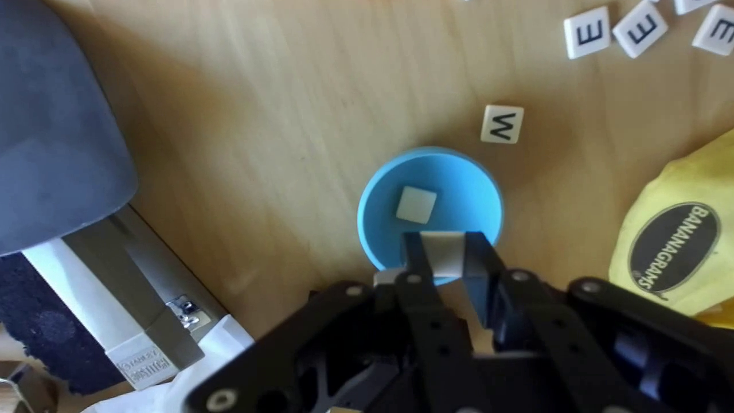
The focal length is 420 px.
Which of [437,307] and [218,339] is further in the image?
[218,339]

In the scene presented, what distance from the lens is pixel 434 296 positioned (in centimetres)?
11.6

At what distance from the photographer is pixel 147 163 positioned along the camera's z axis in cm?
22.7

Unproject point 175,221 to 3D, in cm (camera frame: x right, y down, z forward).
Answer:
(-11.2, 0.6, 24.2)

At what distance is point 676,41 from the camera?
0.645ft

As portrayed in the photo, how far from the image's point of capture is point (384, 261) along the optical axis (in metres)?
0.213

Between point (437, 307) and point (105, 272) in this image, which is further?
point (105, 272)

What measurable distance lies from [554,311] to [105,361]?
27.5 cm

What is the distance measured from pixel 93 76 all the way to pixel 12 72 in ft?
0.101

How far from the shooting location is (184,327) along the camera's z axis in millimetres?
233

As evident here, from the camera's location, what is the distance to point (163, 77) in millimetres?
207

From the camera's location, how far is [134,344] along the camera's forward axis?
0.706 feet

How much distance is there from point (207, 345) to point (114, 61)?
0.172m

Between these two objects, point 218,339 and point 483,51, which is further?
point 218,339

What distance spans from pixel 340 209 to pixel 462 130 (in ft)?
0.257

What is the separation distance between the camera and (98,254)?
0.690 feet

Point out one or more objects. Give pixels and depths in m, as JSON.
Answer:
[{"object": "yellow bag", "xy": [676, 229], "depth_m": 0.207}]

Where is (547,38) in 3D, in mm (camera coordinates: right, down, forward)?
(83, -80, 196)
